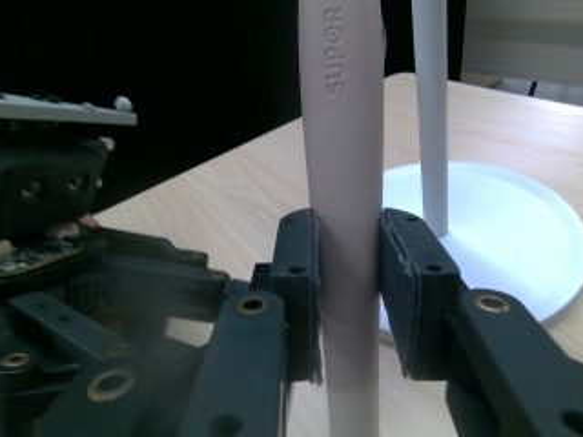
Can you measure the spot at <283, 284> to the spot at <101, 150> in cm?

13.0cm

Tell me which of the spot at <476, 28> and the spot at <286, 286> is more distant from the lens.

the spot at <476, 28>

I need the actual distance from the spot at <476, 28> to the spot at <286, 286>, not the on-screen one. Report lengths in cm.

171.3cm

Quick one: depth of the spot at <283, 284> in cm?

7.4cm

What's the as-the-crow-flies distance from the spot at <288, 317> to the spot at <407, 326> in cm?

2.5cm

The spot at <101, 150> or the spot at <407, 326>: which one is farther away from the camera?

the spot at <101, 150>

